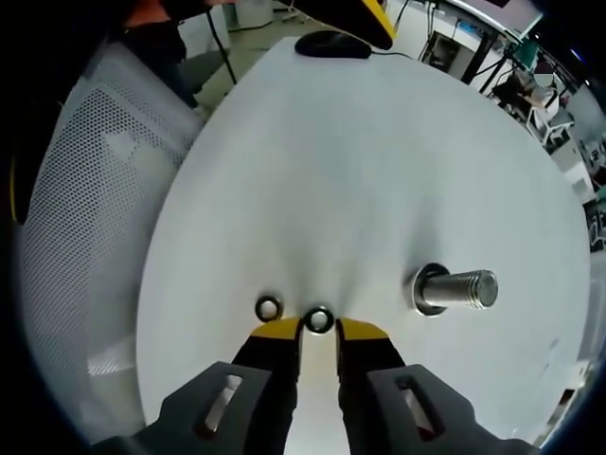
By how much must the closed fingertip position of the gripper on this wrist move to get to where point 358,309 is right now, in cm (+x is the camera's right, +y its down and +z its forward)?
(2.7, -1.0, 0.0)

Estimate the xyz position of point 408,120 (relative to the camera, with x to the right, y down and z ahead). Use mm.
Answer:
(102, -116, 170)

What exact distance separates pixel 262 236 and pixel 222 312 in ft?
0.21

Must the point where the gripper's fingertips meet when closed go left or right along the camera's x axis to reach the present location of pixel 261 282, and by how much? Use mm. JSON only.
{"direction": "left", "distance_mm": 38}

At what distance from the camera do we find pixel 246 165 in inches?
6.09

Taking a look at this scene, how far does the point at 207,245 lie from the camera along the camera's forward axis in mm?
137

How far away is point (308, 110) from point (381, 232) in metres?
0.14

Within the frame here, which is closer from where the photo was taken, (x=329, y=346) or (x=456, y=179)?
(x=329, y=346)

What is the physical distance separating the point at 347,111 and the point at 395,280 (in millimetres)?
160

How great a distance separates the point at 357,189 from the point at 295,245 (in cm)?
6.3

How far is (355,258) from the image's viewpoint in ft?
0.44

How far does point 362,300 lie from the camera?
0.417 feet

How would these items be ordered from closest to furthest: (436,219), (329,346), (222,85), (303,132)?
1. (329,346)
2. (436,219)
3. (303,132)
4. (222,85)

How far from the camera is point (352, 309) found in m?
0.13

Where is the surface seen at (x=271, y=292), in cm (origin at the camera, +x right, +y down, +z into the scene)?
(-2.7, 4.1, 12.9)

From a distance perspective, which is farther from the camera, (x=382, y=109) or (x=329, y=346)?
(x=382, y=109)

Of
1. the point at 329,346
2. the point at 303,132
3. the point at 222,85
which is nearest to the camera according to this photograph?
the point at 329,346

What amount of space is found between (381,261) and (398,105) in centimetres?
17.3

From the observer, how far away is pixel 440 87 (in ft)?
0.64

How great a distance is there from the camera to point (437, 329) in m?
0.12

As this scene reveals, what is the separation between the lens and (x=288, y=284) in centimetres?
13.0

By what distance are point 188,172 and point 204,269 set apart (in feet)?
0.30

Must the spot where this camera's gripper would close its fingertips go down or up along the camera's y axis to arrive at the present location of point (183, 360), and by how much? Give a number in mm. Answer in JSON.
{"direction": "down", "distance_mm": 43}

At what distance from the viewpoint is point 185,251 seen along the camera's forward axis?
13.6 cm

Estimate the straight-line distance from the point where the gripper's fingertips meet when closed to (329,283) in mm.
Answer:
29

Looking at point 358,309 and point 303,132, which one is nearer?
point 358,309

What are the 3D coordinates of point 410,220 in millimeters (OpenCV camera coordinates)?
(76, -9, 142)
